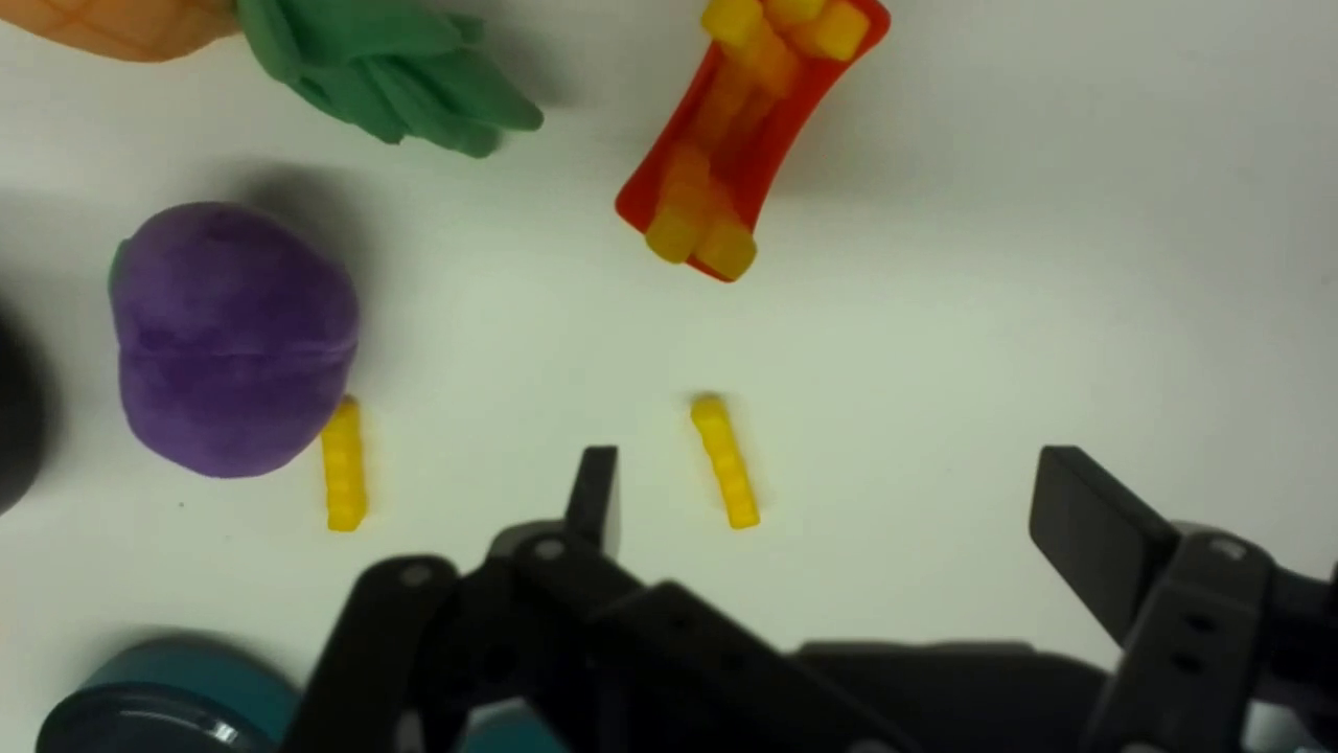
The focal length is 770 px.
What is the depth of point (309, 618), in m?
0.32
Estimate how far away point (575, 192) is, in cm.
25.1
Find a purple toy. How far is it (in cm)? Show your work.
Location: (229, 346)
Edge pixels: (224, 203), (252, 475)
Apparent span = sqrt((252 - 224)^2 + (475 - 203)^2) = 273 px
Physical span ≈ 8.1 cm
Distance from the camera = focal length * physical span / apparent span = 770 * 8.1 / 273 = 22.8 cm
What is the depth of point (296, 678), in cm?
33.5
